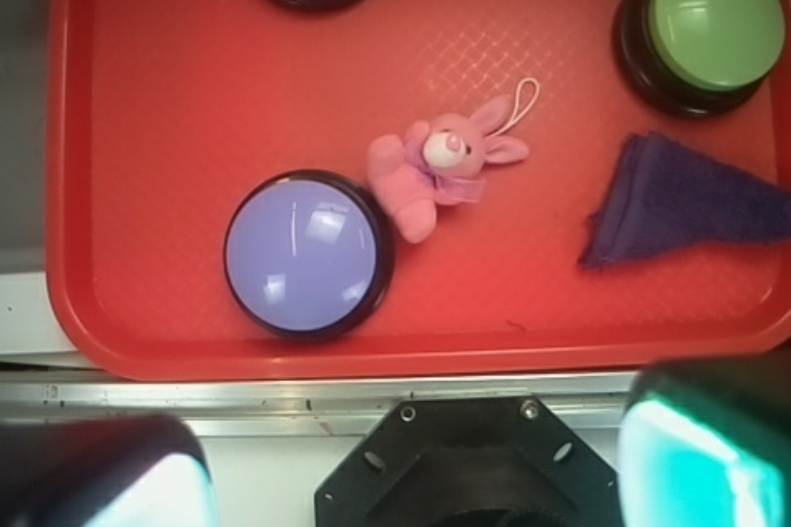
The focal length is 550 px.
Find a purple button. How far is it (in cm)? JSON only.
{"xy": [303, 256], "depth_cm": 27.1}
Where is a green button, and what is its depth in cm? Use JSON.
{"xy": [712, 29], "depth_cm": 26.9}
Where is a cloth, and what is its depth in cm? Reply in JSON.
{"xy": [692, 203], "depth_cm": 28.1}
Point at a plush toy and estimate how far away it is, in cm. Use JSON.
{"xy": [436, 162], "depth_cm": 26.8}
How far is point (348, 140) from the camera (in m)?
0.300
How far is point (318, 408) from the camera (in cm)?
29.0
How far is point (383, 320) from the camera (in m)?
0.296
